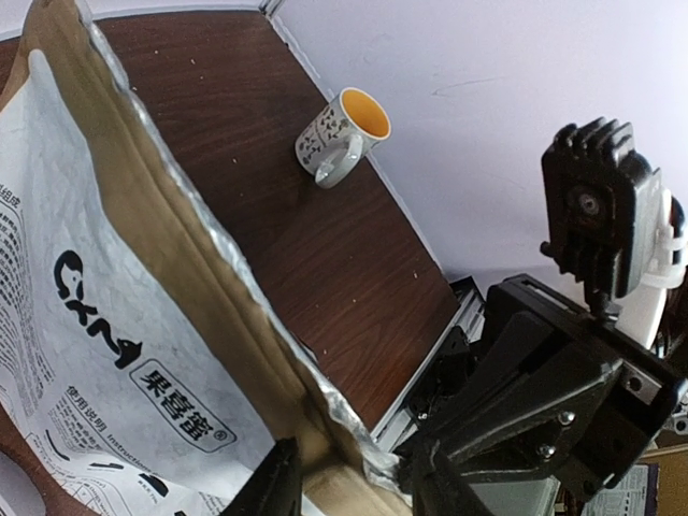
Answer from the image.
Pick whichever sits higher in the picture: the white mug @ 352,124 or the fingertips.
the white mug @ 352,124

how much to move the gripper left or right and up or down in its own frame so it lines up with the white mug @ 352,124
left 0.007 m / up 0.075 m

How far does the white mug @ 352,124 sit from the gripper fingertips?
approximately 0.401 m

